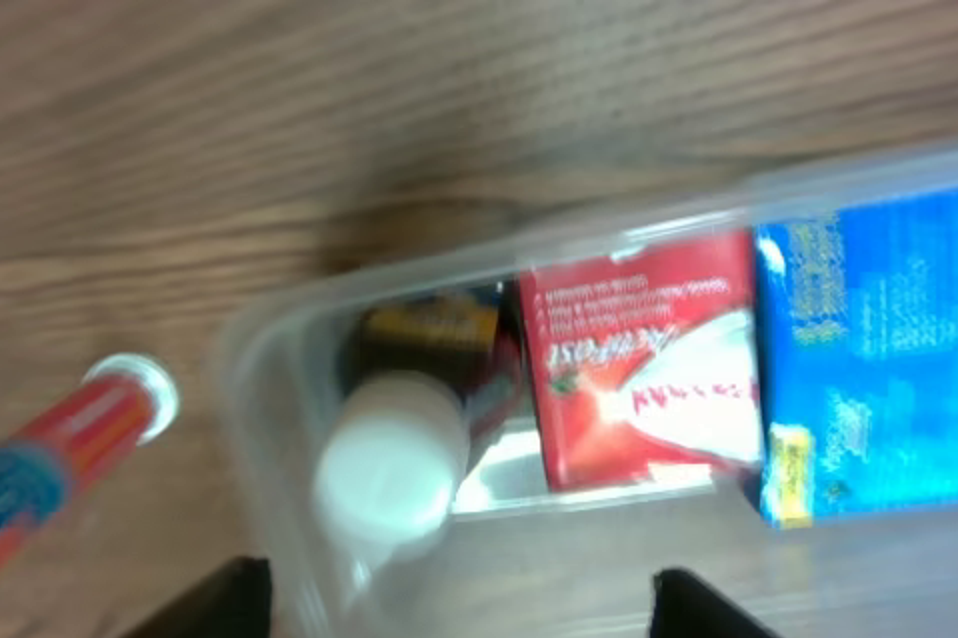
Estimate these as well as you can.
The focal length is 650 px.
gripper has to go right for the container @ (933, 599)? Yes
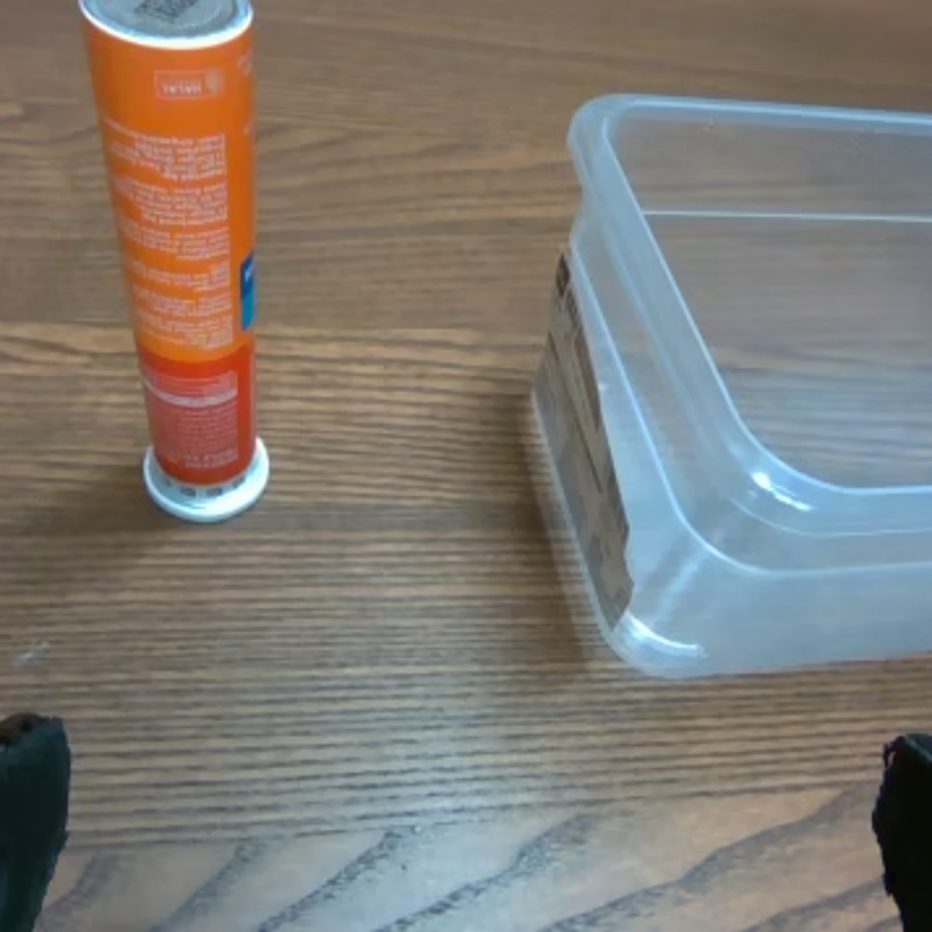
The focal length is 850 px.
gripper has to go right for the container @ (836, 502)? Yes
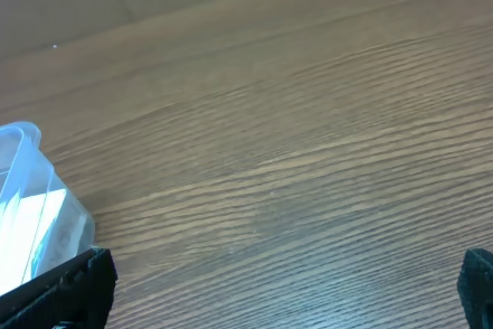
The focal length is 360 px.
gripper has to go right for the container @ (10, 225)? No
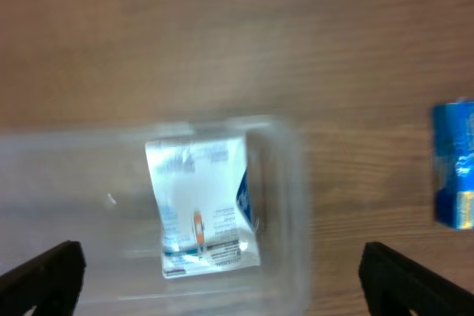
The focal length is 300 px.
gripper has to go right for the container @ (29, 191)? No
